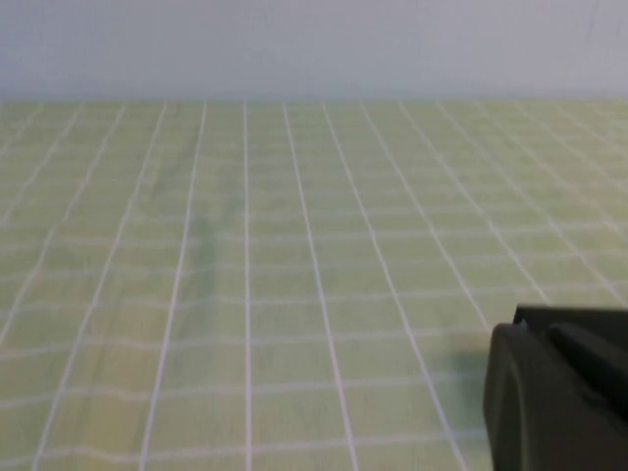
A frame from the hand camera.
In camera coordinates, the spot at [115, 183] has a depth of 54 centimeters.
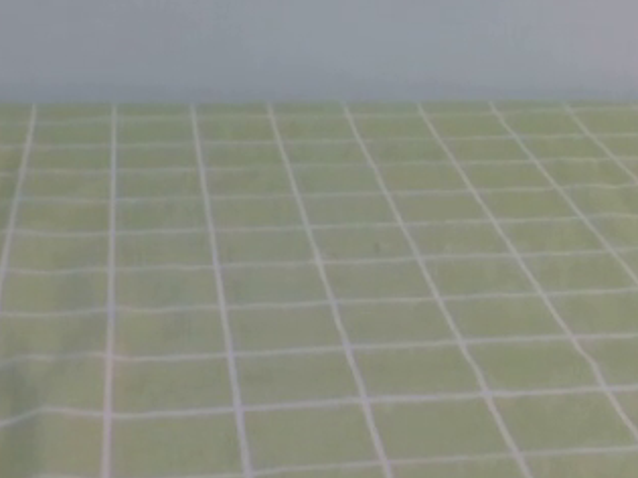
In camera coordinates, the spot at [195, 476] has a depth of 44 centimeters.
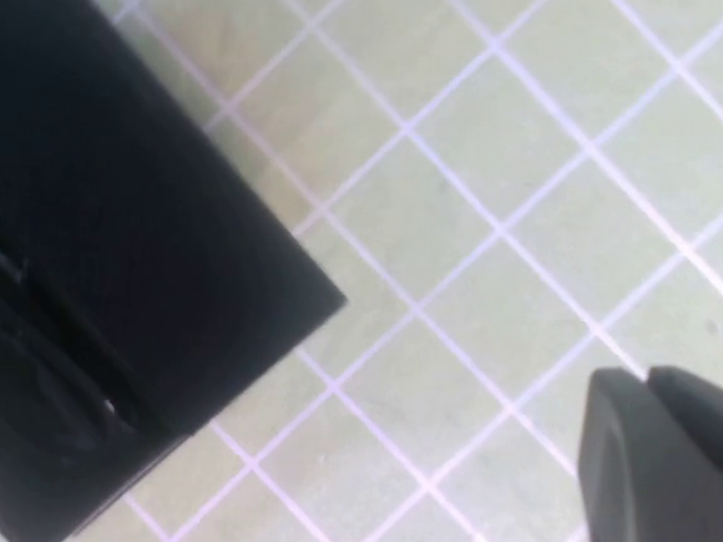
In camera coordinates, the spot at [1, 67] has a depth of 23 centimeters.
